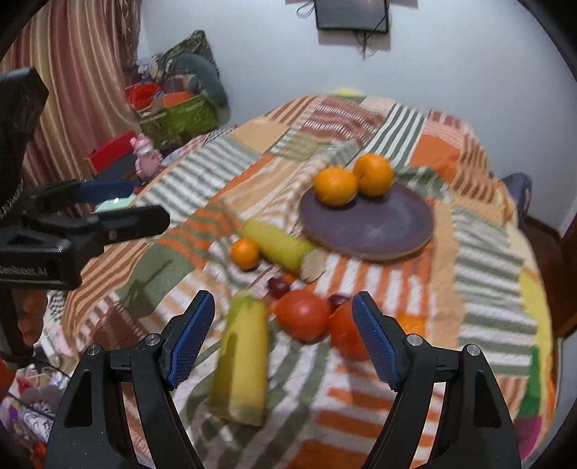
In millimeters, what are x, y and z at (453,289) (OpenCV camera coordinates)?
(198, 58, 195)

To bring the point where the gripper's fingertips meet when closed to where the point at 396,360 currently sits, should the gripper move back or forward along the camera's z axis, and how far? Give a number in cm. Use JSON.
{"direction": "back", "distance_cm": 6.6}

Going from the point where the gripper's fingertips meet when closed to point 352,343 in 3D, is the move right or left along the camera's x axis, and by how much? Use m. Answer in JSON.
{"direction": "right", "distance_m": 0.053}

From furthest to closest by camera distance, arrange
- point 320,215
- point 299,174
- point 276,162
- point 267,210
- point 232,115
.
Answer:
point 232,115 > point 276,162 > point 299,174 > point 267,210 > point 320,215

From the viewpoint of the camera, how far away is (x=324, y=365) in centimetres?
15.1

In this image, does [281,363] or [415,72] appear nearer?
[281,363]

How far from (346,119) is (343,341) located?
500 millimetres

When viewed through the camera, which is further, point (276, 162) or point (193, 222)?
point (276, 162)

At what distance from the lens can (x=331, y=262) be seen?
0.784 ft

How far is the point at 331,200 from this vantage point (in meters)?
0.304

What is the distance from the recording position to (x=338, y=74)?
1028 mm

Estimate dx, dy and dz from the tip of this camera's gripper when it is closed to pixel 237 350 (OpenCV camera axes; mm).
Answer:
(-33, 43, 13)

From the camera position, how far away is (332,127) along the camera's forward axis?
468 mm

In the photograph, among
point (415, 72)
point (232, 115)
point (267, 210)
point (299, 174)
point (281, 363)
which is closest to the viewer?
point (281, 363)

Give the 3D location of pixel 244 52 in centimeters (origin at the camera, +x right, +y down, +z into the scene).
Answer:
(-24.8, -125.2, 109.4)

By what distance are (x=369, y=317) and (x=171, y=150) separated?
165.1 centimetres

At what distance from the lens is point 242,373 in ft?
0.414

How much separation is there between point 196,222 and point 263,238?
12.3 centimetres

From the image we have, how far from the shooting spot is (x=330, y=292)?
216 mm

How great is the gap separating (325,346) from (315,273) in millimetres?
80

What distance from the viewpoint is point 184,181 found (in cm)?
38.7

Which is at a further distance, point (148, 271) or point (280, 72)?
point (280, 72)

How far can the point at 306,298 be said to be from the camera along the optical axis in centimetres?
17.5

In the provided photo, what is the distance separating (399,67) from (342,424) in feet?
4.740

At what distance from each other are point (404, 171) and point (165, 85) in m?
1.633

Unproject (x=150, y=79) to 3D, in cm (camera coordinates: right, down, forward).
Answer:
(-103.1, -125.5, 117.8)

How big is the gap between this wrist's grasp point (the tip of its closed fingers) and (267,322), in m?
0.061
